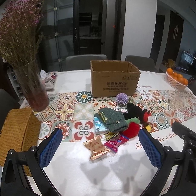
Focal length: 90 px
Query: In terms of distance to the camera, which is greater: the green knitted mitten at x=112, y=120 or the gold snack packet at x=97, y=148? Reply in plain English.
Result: Of the green knitted mitten at x=112, y=120 and the gold snack packet at x=97, y=148, the one with the larger depth is the green knitted mitten.
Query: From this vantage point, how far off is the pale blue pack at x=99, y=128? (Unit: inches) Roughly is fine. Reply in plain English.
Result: The camera sees the pale blue pack at x=99, y=128 at a depth of 13 in.
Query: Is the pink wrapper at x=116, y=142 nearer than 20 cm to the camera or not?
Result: Nope.
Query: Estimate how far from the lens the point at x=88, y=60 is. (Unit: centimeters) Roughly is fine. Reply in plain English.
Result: The camera is separated from the point at x=88, y=60 by 74 cm.
